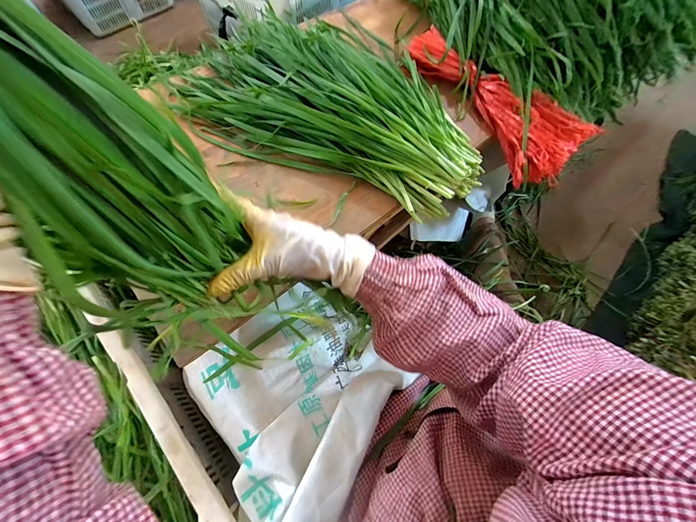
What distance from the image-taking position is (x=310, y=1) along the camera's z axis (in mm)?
906

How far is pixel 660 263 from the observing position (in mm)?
817

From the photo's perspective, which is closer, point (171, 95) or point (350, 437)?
point (350, 437)

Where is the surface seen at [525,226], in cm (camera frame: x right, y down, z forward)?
(54.5, -10.5, 90.2)

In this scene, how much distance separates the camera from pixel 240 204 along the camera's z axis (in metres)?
0.280

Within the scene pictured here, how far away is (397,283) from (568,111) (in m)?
0.408

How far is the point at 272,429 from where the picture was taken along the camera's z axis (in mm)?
363

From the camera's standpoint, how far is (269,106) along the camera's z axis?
44.8 cm

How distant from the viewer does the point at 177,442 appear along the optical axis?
377 mm

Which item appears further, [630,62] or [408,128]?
[630,62]

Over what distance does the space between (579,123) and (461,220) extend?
0.383 metres

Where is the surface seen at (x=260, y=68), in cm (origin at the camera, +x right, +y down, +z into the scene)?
(-14.4, -31.8, 48.3)

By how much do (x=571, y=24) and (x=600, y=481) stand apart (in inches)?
22.19

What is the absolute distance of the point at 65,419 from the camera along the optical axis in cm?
13.3

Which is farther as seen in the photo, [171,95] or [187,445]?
[171,95]

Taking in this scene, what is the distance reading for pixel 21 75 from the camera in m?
0.124

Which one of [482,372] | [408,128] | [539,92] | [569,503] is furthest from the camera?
[539,92]

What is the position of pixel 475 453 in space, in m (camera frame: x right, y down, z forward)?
(0.138, 0.208, 0.316)

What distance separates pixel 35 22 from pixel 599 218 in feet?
3.910

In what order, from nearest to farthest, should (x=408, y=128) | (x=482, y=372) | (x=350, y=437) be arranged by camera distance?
1. (x=482, y=372)
2. (x=350, y=437)
3. (x=408, y=128)

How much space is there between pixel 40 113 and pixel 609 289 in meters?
1.106

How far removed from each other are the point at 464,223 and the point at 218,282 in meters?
0.711

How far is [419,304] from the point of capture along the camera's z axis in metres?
0.271
